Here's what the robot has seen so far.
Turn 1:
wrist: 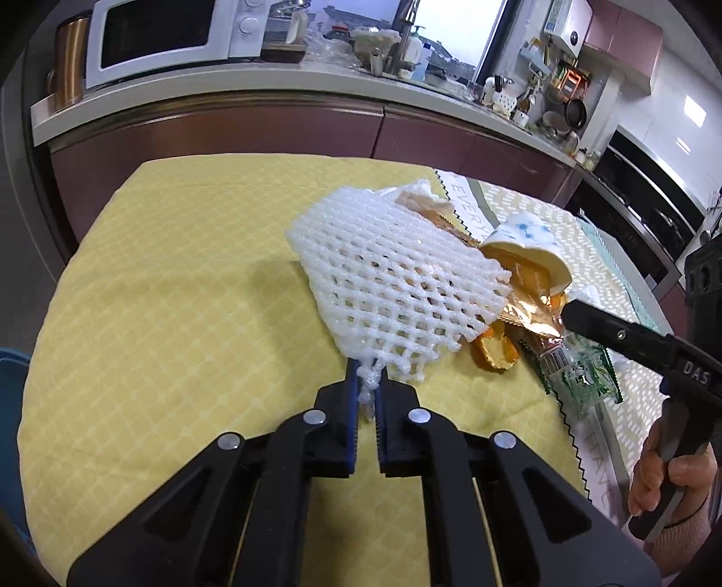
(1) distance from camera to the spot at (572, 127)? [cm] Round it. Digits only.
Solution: 139
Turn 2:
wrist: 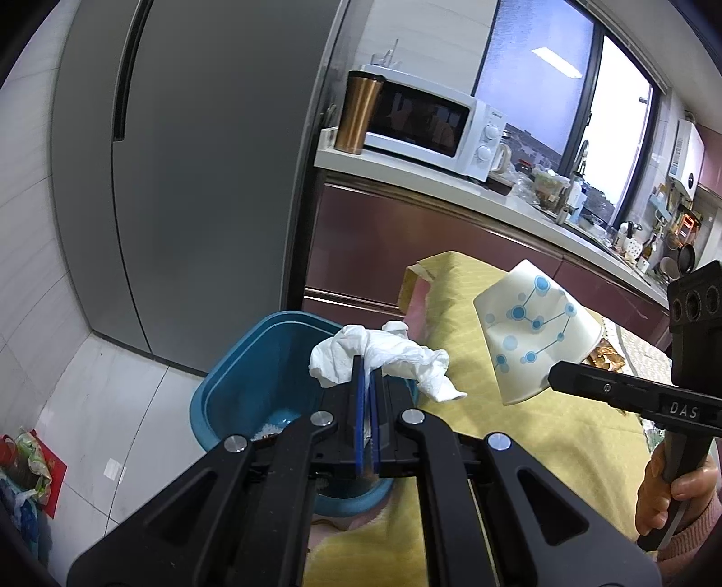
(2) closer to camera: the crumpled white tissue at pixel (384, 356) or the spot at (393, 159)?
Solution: crumpled white tissue at pixel (384, 356)
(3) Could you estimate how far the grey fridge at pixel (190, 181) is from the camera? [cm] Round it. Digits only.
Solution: 49
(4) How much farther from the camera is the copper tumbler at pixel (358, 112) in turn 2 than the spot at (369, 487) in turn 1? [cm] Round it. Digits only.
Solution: 44
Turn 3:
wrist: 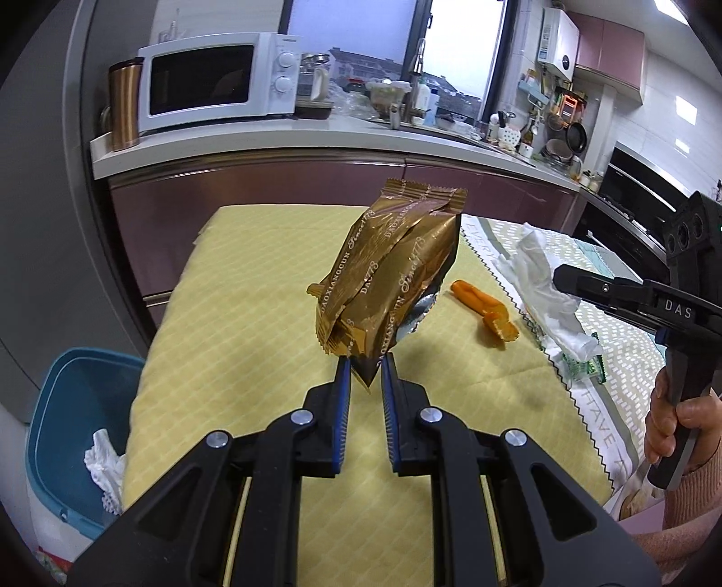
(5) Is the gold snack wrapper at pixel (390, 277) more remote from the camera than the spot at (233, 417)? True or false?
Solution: False
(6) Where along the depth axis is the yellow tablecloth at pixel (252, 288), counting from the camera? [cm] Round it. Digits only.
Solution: 24
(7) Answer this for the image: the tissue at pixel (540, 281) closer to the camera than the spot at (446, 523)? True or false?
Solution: False
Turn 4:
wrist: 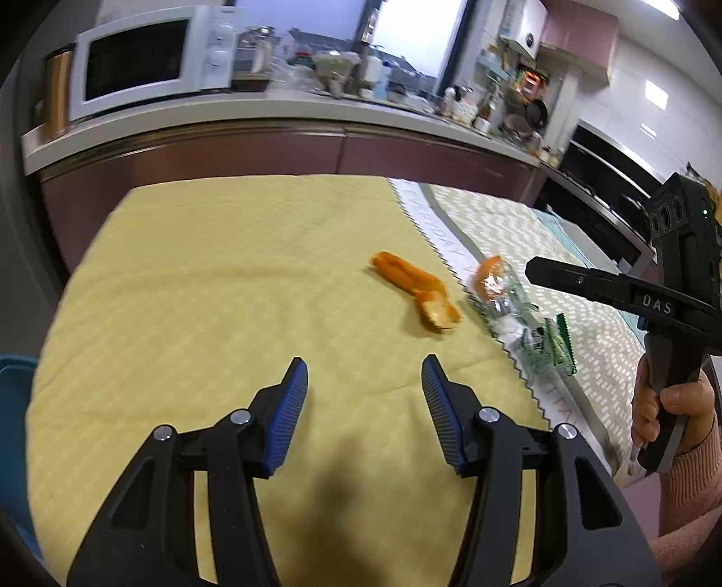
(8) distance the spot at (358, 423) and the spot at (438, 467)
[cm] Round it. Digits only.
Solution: 5
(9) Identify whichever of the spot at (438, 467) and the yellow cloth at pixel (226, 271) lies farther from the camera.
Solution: yellow cloth at pixel (226, 271)
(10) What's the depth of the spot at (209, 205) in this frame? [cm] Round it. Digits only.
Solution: 25
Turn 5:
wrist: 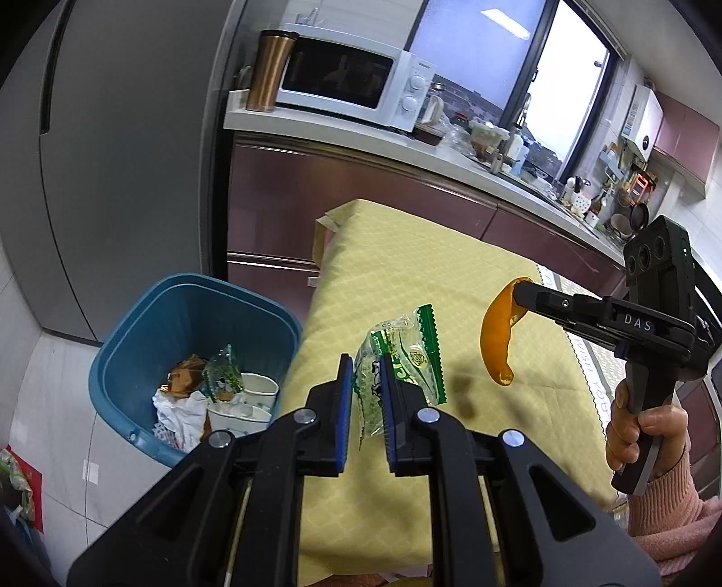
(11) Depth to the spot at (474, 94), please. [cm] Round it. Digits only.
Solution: 107
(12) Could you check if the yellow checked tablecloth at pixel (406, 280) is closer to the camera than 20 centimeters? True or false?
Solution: False
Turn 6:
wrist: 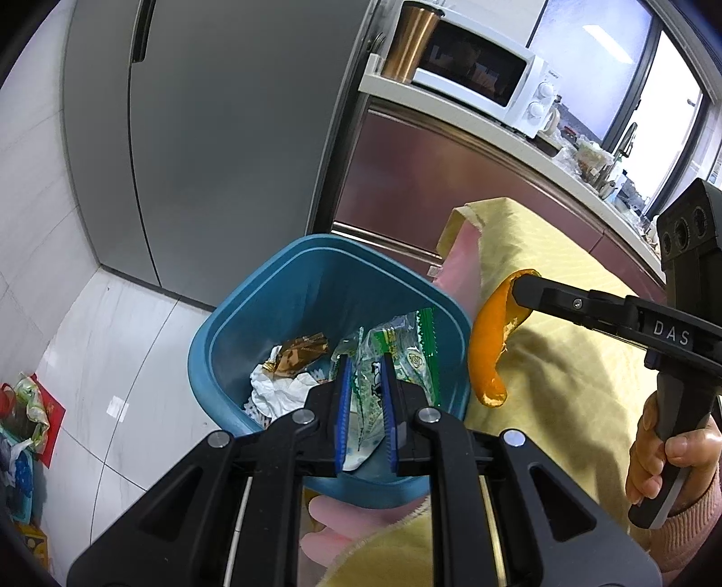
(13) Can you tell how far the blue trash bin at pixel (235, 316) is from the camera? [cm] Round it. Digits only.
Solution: 19
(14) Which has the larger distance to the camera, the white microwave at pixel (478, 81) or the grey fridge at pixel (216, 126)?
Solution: white microwave
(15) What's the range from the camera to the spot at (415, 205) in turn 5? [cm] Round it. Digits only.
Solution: 70
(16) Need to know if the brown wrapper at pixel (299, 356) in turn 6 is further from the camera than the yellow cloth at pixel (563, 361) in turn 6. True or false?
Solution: True
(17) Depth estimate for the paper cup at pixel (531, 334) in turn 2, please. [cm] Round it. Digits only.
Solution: 16
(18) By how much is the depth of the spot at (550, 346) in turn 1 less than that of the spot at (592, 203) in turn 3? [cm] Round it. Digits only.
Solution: 108
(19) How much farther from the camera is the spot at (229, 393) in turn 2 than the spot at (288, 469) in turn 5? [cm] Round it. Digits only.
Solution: 20
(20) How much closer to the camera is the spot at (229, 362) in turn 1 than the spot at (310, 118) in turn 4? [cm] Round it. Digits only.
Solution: 41
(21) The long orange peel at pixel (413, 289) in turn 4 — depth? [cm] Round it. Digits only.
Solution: 22
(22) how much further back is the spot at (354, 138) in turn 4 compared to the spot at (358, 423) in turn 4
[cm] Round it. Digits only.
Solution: 49
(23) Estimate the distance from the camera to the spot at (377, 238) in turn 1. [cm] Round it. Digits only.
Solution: 13
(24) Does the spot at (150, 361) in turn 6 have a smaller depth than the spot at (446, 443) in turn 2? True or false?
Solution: False
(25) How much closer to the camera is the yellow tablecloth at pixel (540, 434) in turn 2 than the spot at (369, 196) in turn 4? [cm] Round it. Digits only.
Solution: 14
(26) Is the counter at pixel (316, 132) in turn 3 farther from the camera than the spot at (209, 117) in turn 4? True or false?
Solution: True
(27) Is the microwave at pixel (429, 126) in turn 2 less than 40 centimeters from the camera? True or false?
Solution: False
